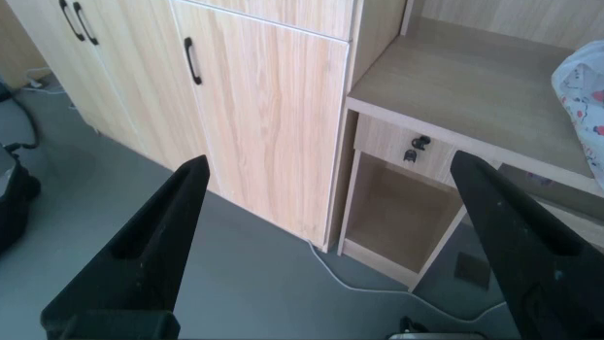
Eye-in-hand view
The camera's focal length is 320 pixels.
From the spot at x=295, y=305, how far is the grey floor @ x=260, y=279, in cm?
14.4

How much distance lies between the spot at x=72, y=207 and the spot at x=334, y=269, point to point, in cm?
100.8

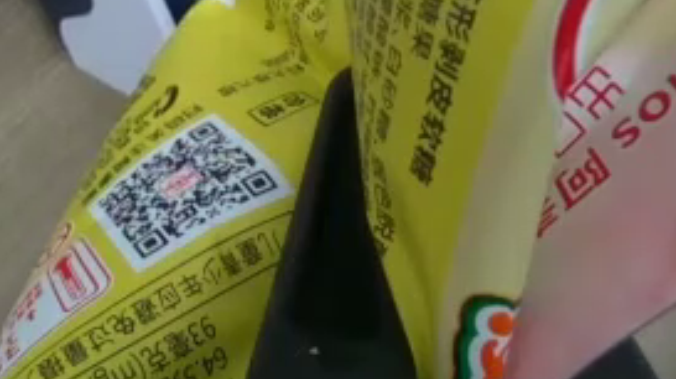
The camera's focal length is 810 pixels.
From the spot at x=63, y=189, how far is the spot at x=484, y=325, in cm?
23.5

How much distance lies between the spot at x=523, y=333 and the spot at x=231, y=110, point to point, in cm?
6.4

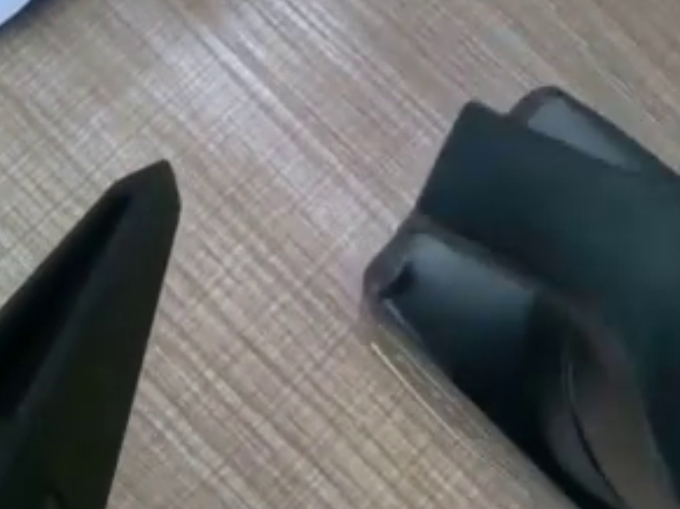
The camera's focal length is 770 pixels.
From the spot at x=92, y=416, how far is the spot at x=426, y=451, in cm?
9.7

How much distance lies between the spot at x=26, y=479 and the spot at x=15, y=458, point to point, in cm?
0.4

